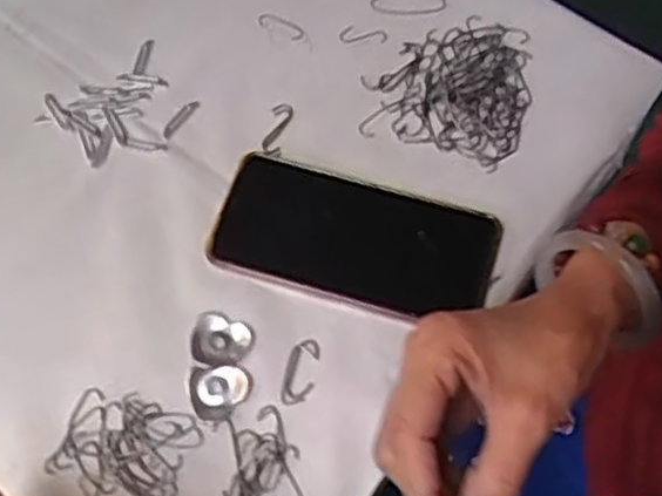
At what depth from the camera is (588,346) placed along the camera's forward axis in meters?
0.330

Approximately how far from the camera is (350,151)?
0.530 meters

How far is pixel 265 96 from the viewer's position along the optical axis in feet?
1.785

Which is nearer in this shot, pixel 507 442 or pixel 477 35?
pixel 507 442

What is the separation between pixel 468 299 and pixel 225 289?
5.70 inches

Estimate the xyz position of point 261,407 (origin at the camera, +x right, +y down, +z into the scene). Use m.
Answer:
(-0.040, 0.091, 0.473)

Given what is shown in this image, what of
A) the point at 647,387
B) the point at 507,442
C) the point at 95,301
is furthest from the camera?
the point at 95,301

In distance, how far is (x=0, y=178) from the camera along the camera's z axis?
534 millimetres

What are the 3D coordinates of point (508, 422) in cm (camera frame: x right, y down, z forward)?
(6.8, 6.7, 31.6)

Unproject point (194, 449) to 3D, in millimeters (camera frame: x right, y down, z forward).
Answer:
(-77, 113, 468)

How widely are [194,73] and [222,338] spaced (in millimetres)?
185

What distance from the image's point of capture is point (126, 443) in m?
0.468

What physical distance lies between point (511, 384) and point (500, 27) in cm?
30.9

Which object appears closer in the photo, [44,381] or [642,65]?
[44,381]

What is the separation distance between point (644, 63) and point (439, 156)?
0.151m

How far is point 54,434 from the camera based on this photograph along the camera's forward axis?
1.552 ft

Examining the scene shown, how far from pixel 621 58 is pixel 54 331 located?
0.398 m

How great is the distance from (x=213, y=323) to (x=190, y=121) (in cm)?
14.0

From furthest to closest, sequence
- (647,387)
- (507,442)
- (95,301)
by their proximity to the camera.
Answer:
(95,301)
(647,387)
(507,442)

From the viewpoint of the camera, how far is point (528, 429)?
314 mm

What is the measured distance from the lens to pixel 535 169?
51.7 cm

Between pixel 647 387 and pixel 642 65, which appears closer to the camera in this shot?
pixel 647 387

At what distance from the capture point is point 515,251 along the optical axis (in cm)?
49.6
